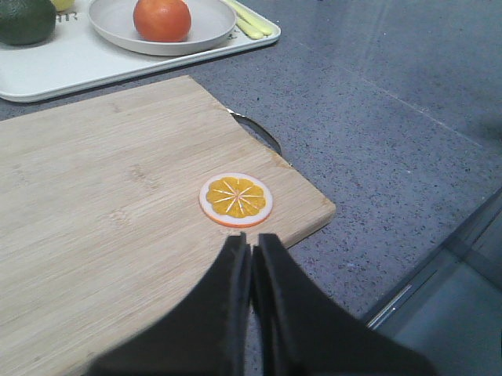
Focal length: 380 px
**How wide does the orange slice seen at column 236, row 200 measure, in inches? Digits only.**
2.3

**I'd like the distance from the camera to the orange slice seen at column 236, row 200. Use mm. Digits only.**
301

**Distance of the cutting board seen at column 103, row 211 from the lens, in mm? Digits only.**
287

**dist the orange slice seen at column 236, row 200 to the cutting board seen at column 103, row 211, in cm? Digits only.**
10.0

